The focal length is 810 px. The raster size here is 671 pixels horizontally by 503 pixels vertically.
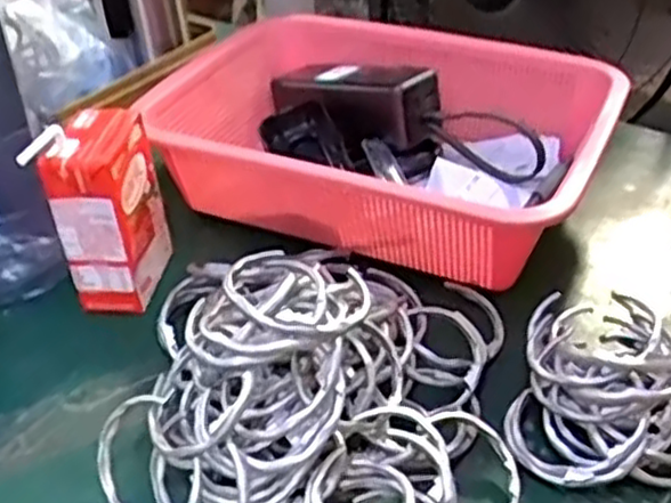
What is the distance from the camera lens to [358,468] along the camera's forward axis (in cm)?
37.6

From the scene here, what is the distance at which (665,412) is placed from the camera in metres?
0.395

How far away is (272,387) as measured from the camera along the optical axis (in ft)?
1.241

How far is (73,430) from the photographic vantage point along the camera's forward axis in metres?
0.432

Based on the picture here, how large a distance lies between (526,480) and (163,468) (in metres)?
0.174

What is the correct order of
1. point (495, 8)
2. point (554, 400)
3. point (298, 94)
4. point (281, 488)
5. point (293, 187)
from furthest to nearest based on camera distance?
point (495, 8) → point (298, 94) → point (293, 187) → point (554, 400) → point (281, 488)

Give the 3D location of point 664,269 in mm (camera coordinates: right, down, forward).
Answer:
(210, 12, 517)

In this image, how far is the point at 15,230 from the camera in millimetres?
520

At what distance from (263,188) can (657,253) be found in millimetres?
260

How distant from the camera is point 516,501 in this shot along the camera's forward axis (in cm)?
37.5

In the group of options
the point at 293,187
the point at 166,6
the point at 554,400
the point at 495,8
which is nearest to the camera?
the point at 554,400

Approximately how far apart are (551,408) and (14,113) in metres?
0.357

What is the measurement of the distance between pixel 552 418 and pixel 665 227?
0.683ft

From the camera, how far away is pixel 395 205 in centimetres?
46.6

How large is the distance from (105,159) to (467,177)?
0.242 metres

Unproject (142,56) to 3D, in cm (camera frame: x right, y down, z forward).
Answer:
(-16.4, -16.6, 69.4)

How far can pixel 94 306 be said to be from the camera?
499 mm

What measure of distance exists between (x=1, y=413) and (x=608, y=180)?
0.425 m

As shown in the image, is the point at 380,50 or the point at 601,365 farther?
the point at 380,50

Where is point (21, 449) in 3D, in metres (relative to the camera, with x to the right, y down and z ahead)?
(-0.163, 0.103, 0.422)

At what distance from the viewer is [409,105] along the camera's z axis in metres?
0.557

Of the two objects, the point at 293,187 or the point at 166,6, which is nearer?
the point at 293,187
